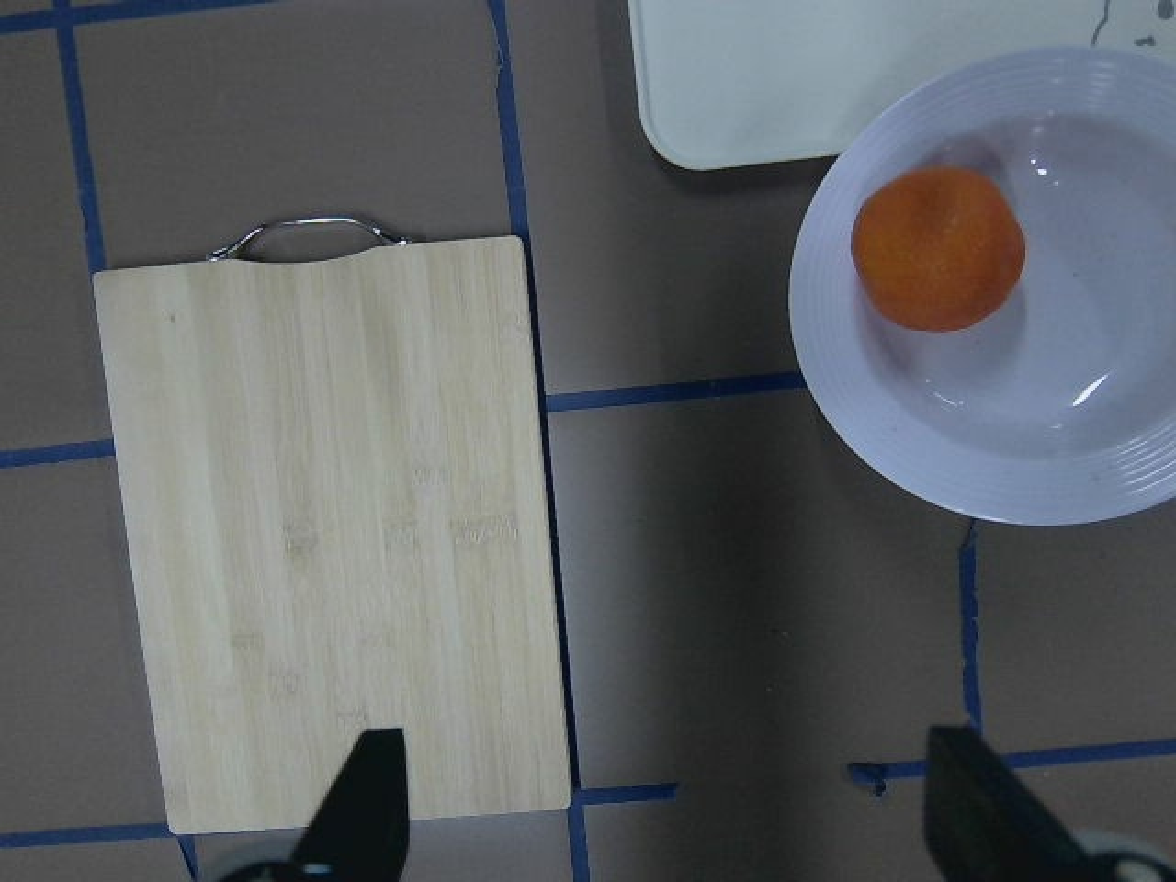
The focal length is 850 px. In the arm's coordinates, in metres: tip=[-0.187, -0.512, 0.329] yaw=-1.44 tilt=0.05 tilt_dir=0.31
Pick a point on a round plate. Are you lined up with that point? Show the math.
Round plate: pixel (1035, 414)
Spot straight below the gripper: (624, 506)
Gap right in the picture ≈ 0.231 m
Gap up in the picture ≈ 0.049 m
Picture right, in the arm's axes = (cos(yaw), sin(yaw)) = (cos(-1.44), sin(-1.44)) = (0.130, -0.991)
Picture up, in the arm's axes = (-sin(yaw), cos(yaw)) = (0.991, 0.130)
Move = gap right × picture right + gap up × picture up = 0.231 × (0.130, -0.991) + 0.049 × (0.991, 0.130) = (0.079, -0.223) m
Target = tip + move = (-0.187, -0.512) + (0.079, -0.223) = (-0.108, -0.735) m
Length of the move = √(0.079² + (-0.223)²) = 0.237 m
Lined up (within 0.02 m)? 0.237 ≥ 0.02, so no
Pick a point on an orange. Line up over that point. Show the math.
Orange: pixel (938, 248)
Spot straight below the gripper: (624, 506)
Gap right in the picture ≈ 0.153 m
Gap up in the picture ≈ 0.132 m
Picture right, in the arm's axes = (cos(yaw), sin(yaw)) = (cos(-1.44), sin(-1.44)) = (0.130, -0.991)
Picture up, in the arm's axes = (-sin(yaw), cos(yaw)) = (0.991, 0.130)
Move = gap right × picture right + gap up × picture up = 0.153 × (0.130, -0.991) + 0.132 × (0.991, 0.130) = (0.151, -0.134) m
Target = tip + move = (-0.187, -0.512) + (0.151, -0.134) = (-0.036, -0.646) m
Length of the move = √(0.151² + (-0.134)²) = 0.202 m
Lined up to begin with (within 0.02 m)? 0.202 ≥ 0.02, so no
